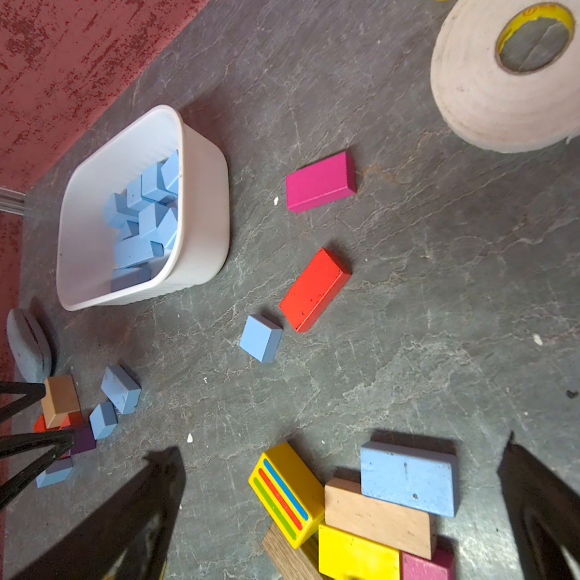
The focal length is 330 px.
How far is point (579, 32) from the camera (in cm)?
18.3
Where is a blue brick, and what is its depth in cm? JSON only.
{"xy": [406, 476], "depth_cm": 20.2}
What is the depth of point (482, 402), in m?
0.198
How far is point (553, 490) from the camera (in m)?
0.075
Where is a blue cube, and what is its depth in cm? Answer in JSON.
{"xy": [261, 335], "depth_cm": 27.7}
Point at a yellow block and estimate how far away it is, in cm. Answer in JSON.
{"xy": [351, 558], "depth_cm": 21.5}
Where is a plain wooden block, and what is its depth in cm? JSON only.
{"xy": [377, 520], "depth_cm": 20.9}
